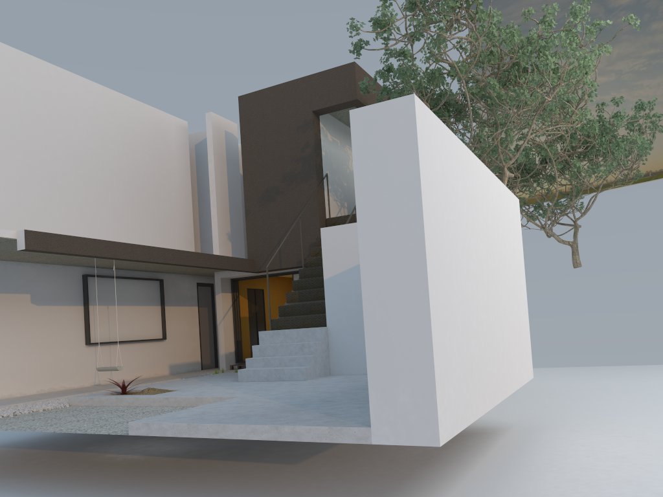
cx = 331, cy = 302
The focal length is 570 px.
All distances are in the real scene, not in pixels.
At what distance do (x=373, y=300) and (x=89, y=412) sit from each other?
14.9ft

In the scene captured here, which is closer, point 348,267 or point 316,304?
point 348,267

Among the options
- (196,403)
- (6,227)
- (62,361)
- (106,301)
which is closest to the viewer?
(196,403)

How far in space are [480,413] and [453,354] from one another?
859 millimetres

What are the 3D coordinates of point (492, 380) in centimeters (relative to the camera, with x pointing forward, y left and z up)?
(528, -149, -72)

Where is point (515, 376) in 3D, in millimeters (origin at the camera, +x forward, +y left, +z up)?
(6308, -2026, -822)

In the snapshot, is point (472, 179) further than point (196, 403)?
No

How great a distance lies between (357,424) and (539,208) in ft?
47.4

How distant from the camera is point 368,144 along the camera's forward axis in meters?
3.99

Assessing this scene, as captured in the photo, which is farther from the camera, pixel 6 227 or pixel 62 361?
pixel 62 361

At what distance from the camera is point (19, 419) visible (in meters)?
6.68

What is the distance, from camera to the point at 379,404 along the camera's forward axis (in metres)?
3.94

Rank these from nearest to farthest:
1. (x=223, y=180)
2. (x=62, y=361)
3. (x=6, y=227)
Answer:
(x=6, y=227)
(x=62, y=361)
(x=223, y=180)

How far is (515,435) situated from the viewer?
7.03 meters

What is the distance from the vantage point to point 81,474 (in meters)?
6.48

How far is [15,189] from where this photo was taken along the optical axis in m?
9.41

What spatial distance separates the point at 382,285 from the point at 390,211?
51 centimetres

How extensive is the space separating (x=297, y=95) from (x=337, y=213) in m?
2.49

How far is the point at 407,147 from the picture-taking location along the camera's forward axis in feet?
12.7

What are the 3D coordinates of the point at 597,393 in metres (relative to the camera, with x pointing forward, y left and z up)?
(10.08, -4.69, -1.61)

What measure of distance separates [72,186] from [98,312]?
233cm

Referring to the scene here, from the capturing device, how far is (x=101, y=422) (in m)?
5.90

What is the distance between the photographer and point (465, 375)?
14.6 ft
